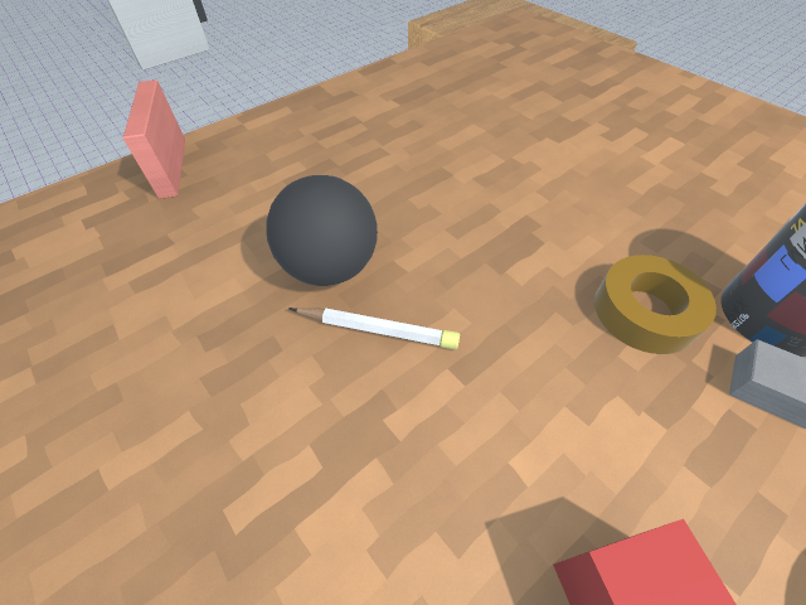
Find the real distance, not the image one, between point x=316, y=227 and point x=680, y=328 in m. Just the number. 0.206
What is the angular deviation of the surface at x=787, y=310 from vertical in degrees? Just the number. 1
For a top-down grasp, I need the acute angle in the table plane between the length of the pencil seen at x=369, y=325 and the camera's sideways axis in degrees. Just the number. 13
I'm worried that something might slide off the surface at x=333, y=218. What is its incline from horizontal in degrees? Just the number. 38
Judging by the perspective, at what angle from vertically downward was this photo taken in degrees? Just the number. 36
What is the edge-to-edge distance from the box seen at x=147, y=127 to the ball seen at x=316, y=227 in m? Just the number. 0.115
